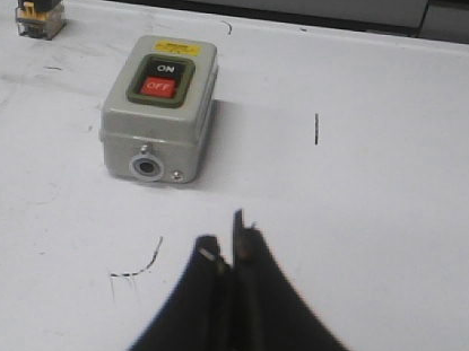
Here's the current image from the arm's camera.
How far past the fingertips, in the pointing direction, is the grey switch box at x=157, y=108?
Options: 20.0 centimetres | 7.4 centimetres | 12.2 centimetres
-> 20.0 centimetres
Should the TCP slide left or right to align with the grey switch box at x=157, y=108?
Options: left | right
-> left
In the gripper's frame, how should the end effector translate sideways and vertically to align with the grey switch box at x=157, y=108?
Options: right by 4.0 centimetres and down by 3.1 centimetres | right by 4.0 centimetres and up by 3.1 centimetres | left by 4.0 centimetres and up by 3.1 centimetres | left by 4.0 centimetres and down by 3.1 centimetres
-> left by 4.0 centimetres and down by 3.1 centimetres
